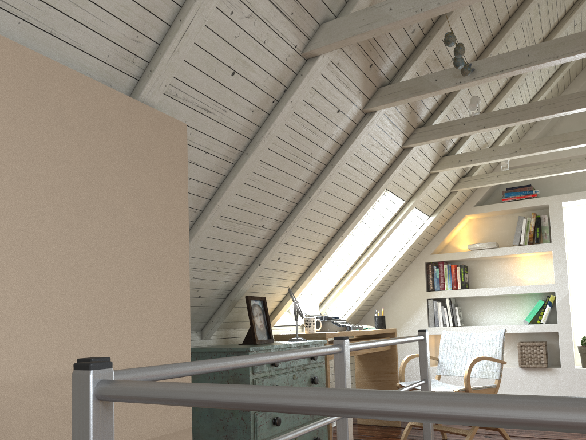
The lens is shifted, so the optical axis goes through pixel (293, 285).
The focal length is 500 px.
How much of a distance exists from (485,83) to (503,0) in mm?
573

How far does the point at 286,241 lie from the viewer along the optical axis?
2833mm

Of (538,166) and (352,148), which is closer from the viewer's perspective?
(352,148)

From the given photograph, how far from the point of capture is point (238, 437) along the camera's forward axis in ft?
7.67

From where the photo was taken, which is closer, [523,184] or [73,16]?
[73,16]

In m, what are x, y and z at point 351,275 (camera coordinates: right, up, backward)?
(0.43, 0.07, -3.76)

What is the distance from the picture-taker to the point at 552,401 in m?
0.33

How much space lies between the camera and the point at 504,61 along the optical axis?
2.10 meters

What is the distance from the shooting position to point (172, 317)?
61.7 inches

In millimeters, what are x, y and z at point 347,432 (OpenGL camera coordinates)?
(140, -376, -1285)

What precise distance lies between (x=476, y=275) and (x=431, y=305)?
0.49 m

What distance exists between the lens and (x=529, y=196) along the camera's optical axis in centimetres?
416

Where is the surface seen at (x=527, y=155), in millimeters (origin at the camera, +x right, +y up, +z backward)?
(1479, 817, -3169)

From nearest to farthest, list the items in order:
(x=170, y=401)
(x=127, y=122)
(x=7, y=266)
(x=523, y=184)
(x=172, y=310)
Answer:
(x=170, y=401) → (x=7, y=266) → (x=127, y=122) → (x=172, y=310) → (x=523, y=184)

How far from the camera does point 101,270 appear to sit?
135 centimetres

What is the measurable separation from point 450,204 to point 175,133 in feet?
10.1

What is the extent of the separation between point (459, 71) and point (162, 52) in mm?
1335

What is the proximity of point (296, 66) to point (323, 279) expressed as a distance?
208cm

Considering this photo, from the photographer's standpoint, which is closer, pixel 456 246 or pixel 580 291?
pixel 580 291

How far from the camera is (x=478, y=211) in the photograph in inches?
172

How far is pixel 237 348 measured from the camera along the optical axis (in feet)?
7.72

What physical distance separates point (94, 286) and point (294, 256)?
1789 mm

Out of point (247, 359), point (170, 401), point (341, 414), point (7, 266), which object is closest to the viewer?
point (341, 414)
